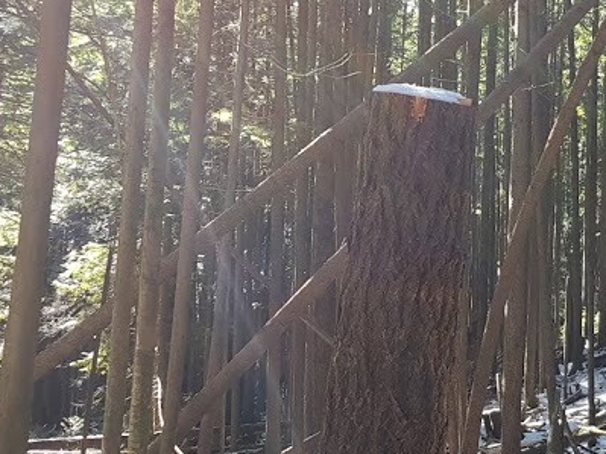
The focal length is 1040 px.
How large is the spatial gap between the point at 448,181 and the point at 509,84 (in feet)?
7.67

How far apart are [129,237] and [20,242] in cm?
206

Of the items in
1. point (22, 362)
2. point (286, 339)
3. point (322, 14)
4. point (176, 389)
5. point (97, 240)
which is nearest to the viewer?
point (176, 389)

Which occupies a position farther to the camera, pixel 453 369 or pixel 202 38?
pixel 202 38

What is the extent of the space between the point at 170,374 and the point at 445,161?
3.58m

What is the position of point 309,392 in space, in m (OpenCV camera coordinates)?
(0.08, 1.73, 11.07)

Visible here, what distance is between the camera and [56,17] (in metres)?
7.74

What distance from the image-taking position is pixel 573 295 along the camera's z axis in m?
19.5

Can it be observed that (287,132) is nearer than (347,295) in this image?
No

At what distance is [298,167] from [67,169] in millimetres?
15213

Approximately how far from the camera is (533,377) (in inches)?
635

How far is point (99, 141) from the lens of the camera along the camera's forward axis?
63.8 feet

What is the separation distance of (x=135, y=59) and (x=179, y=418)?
2.12 metres

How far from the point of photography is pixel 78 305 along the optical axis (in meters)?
22.6

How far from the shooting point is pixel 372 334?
3248 mm

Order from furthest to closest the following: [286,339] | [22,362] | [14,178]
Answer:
[14,178]
[286,339]
[22,362]

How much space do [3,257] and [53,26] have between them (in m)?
19.3

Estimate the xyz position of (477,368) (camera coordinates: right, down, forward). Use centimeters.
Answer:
(97, 79, 573)

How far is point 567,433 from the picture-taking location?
10.4 m

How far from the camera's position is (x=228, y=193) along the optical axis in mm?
8943

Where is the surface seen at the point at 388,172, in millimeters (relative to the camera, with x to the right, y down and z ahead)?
(267, -171, 3265)

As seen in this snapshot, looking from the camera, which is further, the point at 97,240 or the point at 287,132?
the point at 97,240

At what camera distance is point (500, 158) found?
24761 mm
